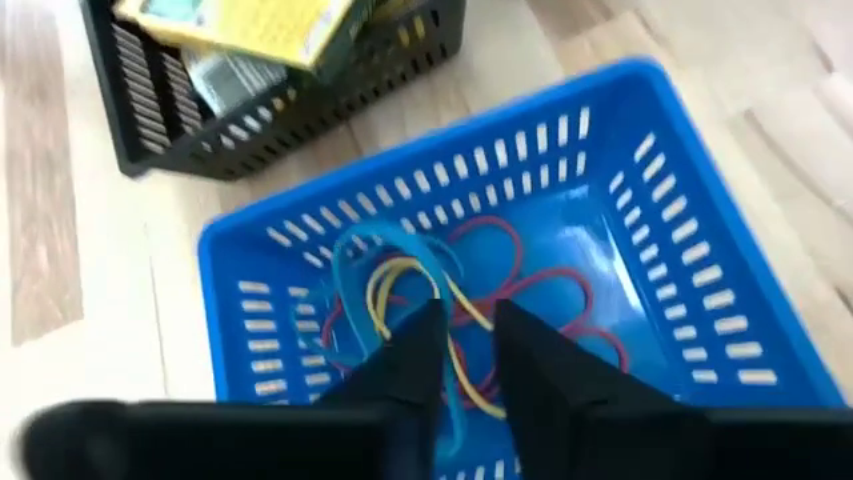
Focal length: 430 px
fingers -> the black bin at (147, 80): lateral, vertical, depth? Give it in mm.
left 140 millimeters, then up 56 millimeters, then forward 116 millimeters
Is the fingertip distance to the blue slotted plastic bin at (581, 162) shorter than 100 millimeters?
yes
